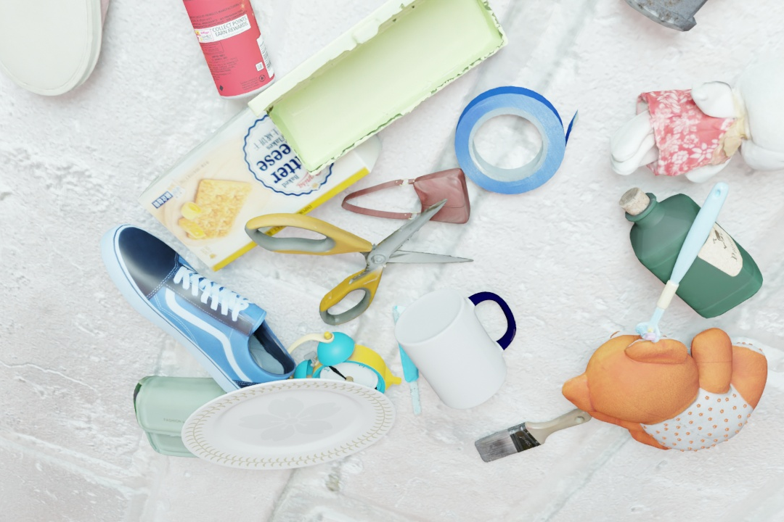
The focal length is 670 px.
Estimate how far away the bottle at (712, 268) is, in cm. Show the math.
Edges: (626, 192), (741, 303)
Real span across the view ≈ 13.6 cm
Span in pixels = sqrt((741 - 626)^2 + (303 - 192)^2) = 160 px
Distance from the camera = focal length * real span / span in pixels = 670 * 13.6 / 160 = 57.0 cm
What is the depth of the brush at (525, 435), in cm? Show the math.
Edges: (478, 452), (590, 415)
Real span across the view ≈ 13.8 cm
Span in pixels = sqrt((590 - 478)^2 + (452 - 415)^2) = 118 px
Distance from the camera = focal length * real span / span in pixels = 670 * 13.8 / 118 = 78.4 cm
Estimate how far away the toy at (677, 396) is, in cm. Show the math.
Edges: (562, 389), (764, 389)
Real span across the view ≈ 20.0 cm
Span in pixels = 764 - 562 = 202 px
Distance from the camera = focal length * real span / span in pixels = 670 * 20.0 / 202 = 66.3 cm
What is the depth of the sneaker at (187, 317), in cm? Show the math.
Edges: (111, 229), (277, 380)
Real span across the view ≈ 23.3 cm
Span in pixels = sqrt((277 - 111)^2 + (380 - 229)^2) = 224 px
Distance from the camera = focal length * real span / span in pixels = 670 * 23.3 / 224 = 69.7 cm
